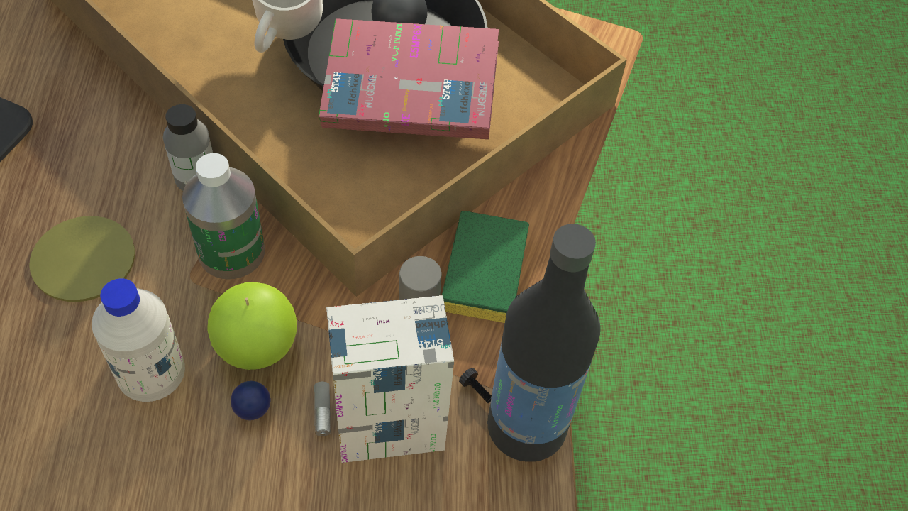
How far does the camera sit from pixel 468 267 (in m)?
1.029

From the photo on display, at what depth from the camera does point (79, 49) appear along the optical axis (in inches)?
47.63

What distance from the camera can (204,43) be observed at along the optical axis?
122.1 cm

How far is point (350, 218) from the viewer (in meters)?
1.086

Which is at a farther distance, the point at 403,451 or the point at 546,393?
the point at 403,451

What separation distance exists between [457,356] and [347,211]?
0.681 ft

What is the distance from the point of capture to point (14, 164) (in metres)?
1.108

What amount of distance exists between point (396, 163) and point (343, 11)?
24.8cm

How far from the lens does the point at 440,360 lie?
31.54 inches

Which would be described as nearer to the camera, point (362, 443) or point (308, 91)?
point (362, 443)

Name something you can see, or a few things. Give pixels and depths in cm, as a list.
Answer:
- bottle (137, 341): 87.7 cm
- bolt (472, 381): 97.2 cm

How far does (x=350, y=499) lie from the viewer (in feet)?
2.996

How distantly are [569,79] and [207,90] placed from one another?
0.426 meters

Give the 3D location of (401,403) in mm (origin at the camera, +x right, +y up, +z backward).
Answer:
(-44, -123, -850)

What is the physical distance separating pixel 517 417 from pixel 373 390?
135mm

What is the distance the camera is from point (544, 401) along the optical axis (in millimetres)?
839

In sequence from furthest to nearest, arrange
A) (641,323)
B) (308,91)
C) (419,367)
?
(641,323), (308,91), (419,367)

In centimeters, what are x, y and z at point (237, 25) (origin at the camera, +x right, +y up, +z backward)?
(-26.3, 28.0, -124.1)
